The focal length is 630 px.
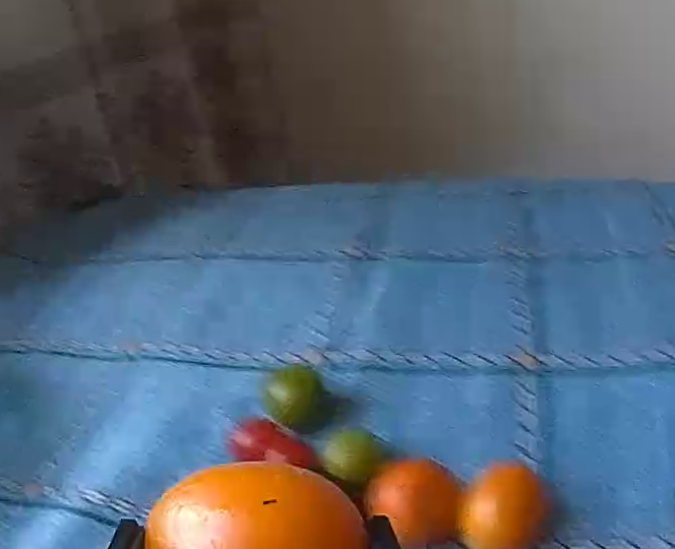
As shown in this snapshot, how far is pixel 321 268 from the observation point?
0.466 metres

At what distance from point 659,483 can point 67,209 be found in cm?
69.4

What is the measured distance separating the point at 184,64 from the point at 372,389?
2.221ft

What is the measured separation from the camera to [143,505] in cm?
28.2

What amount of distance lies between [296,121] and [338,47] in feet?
0.589

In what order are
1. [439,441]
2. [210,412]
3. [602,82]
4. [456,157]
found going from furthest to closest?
[456,157] → [602,82] → [210,412] → [439,441]

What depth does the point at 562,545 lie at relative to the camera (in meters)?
0.238

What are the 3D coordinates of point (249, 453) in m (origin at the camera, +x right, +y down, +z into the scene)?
(-0.042, 0.086, 0.290)

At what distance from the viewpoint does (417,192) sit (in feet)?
1.919

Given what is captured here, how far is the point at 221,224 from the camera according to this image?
1.845 ft

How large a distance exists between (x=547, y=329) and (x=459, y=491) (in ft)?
0.507

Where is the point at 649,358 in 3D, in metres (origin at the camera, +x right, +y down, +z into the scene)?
(0.181, 0.041, 0.329)

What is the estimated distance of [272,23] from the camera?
1163 millimetres

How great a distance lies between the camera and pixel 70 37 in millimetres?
656

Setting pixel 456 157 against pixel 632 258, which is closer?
pixel 632 258

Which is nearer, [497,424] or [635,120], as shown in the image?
[497,424]

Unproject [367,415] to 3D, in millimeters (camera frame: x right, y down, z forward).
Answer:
(17, 74, 327)

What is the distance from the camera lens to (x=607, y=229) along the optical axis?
0.471m

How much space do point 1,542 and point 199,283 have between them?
0.810ft

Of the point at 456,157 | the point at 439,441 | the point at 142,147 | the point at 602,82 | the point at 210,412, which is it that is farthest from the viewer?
the point at 456,157

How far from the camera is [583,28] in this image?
3.369 feet

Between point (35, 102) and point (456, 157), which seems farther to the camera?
point (456, 157)

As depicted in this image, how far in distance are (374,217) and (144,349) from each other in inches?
9.29
